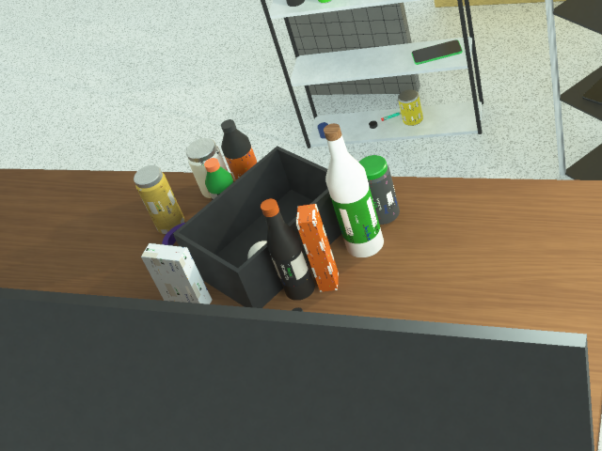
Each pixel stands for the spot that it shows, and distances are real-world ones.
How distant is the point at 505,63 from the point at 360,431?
2.35m

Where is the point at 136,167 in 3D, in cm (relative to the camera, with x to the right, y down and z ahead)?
(-62.2, -21.9, 358.9)

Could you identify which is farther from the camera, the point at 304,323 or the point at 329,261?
the point at 329,261

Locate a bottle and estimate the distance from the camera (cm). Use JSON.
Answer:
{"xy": [352, 198], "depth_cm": 176.6}

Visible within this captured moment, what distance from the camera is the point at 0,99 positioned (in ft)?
13.80

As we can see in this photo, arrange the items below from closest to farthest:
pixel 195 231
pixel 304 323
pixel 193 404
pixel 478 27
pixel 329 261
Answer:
pixel 304 323
pixel 193 404
pixel 329 261
pixel 195 231
pixel 478 27

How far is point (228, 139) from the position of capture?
2010 mm

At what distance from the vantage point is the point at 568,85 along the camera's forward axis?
10.832ft

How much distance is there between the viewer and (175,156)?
140.89 inches

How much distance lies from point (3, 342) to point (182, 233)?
462 millimetres

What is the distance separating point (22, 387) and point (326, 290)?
58.8cm

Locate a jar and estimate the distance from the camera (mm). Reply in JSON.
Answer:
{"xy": [381, 188], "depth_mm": 1854}

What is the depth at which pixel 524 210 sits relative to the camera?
185.7 cm

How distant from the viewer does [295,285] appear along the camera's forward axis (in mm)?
1806

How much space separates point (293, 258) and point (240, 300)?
0.529 ft

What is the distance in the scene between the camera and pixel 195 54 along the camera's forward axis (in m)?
4.06

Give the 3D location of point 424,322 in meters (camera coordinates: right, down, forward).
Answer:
(0.157, 0.124, 1.205)

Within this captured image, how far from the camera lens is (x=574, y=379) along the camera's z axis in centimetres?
116.9

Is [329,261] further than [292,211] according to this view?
No
